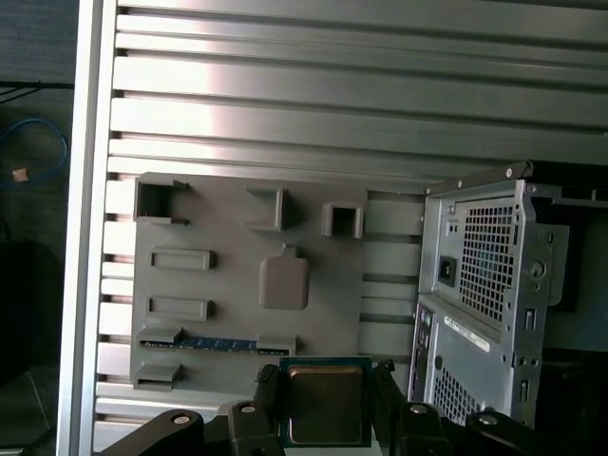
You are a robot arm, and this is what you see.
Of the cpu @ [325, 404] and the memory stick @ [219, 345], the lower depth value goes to the cpu.
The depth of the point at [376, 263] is 36.7 centimetres.
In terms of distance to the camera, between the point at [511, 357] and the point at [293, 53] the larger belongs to the point at [293, 53].
